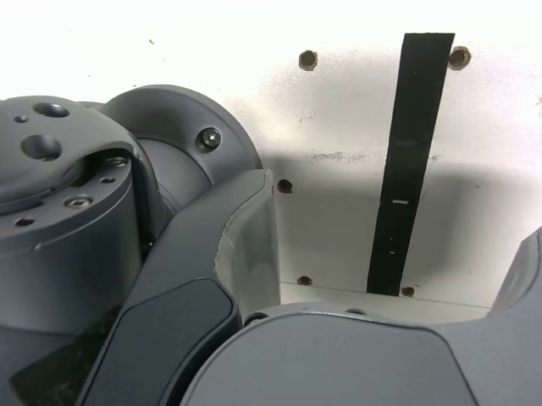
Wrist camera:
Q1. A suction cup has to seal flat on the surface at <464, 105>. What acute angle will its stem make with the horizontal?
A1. 90°

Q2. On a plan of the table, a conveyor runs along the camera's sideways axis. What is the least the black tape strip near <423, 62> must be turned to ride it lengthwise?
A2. 88°

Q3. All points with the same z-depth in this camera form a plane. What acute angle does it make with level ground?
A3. 32°

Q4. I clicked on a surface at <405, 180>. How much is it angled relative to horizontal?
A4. 1°

